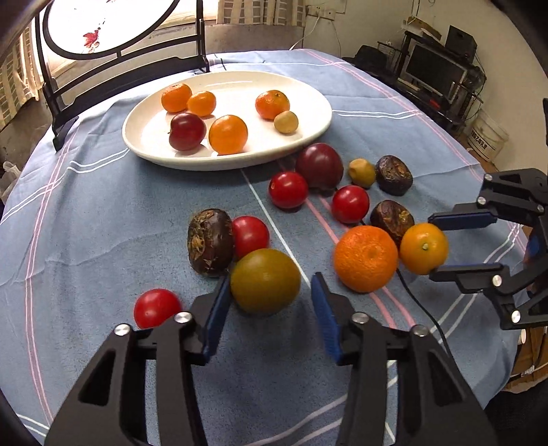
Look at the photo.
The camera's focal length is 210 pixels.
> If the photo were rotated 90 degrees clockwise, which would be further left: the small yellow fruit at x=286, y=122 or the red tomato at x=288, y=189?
The red tomato.
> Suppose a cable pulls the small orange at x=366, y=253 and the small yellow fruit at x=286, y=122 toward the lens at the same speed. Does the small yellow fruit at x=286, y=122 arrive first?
No.
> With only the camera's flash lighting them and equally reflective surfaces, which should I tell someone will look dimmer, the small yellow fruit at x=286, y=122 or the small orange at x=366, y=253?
The small yellow fruit.
